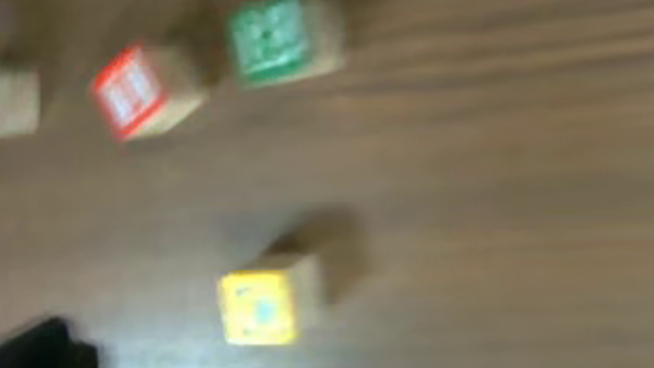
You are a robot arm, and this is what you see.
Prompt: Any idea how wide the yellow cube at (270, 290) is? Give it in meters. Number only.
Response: 0.045

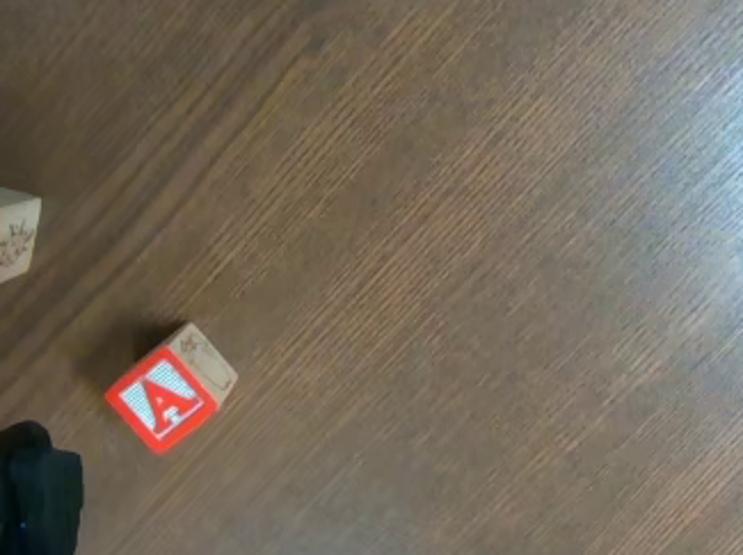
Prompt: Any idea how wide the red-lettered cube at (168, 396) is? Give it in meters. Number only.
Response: 0.039

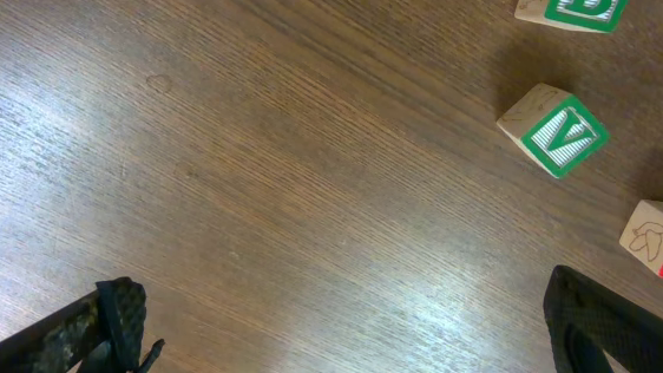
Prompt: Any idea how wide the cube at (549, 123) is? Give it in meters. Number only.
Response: 0.040

